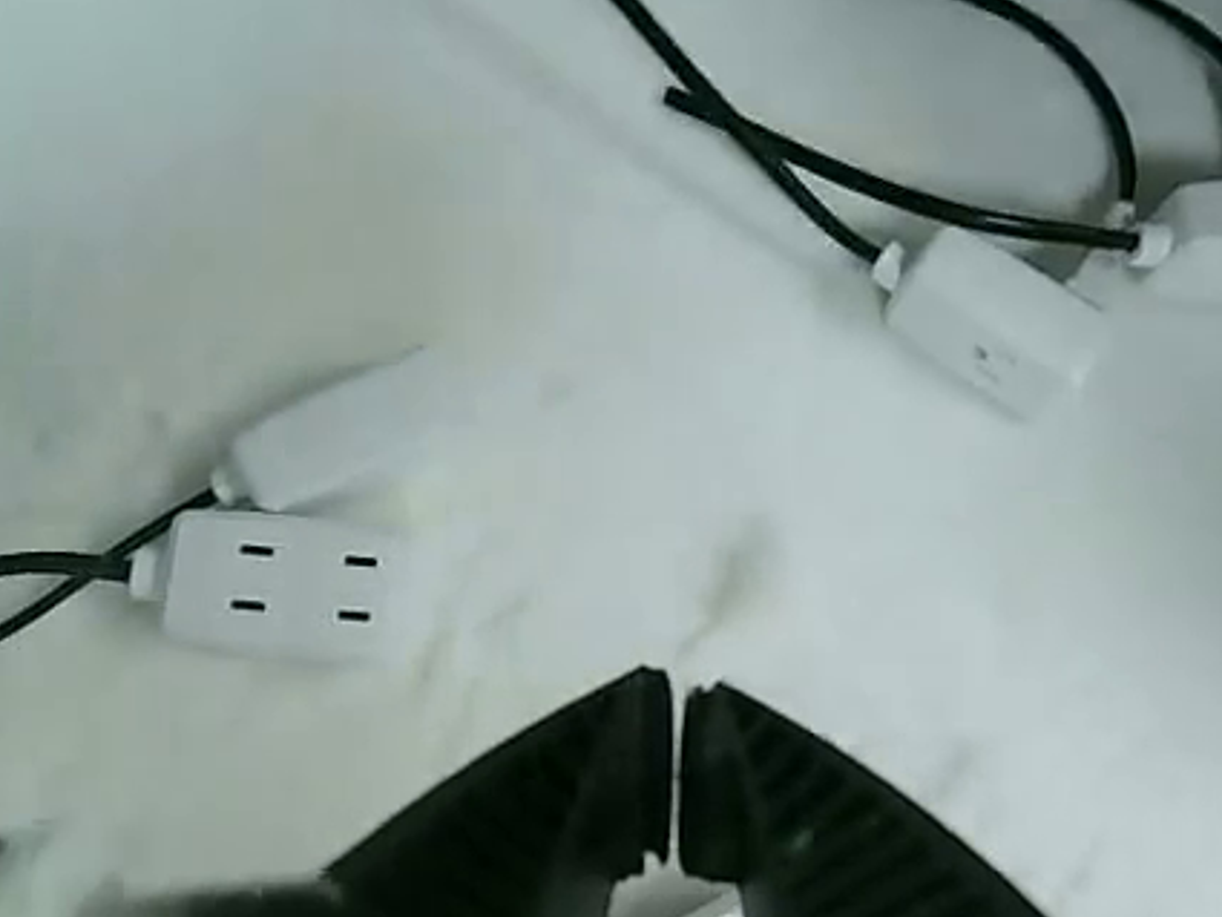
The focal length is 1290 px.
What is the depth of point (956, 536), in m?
0.312
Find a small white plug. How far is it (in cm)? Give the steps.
Pixel: (240, 579)
Opposite edges: (134, 570), (414, 600)
Size in pixels = √((414 - 134)² + (600 - 570)²) = 282 px
Physical size ≈ 6.1 cm
Distance = focal length · physical size / size in pixels = 1290 · 6.1 / 282 = 27.9 cm
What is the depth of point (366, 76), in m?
0.319
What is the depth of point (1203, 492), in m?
0.322
